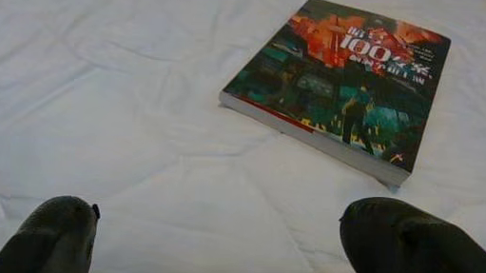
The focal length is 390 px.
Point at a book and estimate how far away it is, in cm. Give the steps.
Position in the image: (345, 77)
Opposite edges: (269, 40), (428, 117)
Size in the image = √((428 - 269)² + (117 - 40)²) = 177 px
True size ≈ 14.1 cm
Depth = focal length · true size / size in the image = 390 · 14.1 / 177 = 31.1 cm
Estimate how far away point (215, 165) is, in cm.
26.0
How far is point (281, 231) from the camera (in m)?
0.24
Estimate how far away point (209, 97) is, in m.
0.29
